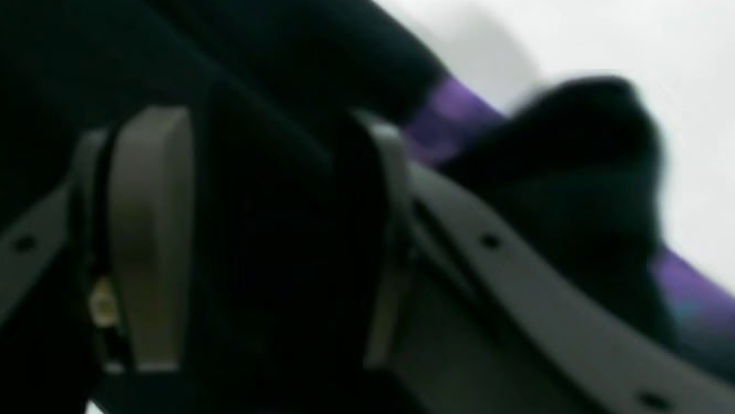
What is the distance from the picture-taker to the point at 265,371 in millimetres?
178

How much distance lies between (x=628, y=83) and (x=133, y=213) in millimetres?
128

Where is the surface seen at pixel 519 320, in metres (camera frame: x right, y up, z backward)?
(0.016, -0.012, -0.072)

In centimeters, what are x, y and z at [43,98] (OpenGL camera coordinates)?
(-10.3, 3.5, -17.8)

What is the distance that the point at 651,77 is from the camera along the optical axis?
16.4 cm

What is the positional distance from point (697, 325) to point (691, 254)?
0.02 meters

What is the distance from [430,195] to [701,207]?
9.4 cm

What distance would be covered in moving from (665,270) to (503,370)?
10.1cm

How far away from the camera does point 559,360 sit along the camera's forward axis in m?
0.07

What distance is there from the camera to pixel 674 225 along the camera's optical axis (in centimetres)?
16.3

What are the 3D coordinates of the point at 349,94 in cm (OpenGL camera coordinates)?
(-0.6, 3.1, -17.1)

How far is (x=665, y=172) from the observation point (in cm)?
16.3

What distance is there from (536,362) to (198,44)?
141mm

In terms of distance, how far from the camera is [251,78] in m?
0.17

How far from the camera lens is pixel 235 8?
0.569ft

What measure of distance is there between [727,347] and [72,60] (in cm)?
19.3

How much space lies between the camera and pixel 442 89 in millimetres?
168

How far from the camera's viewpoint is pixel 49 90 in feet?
0.58
